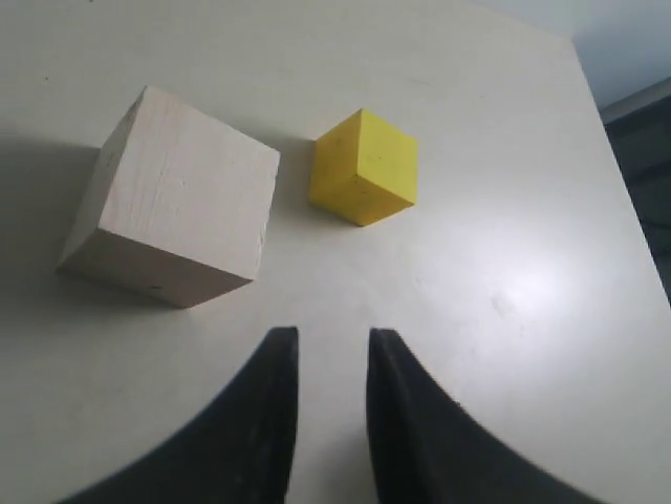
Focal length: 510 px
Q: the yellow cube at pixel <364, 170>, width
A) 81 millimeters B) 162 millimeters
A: A
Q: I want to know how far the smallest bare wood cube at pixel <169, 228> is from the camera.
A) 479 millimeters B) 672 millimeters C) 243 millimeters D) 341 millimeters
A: C
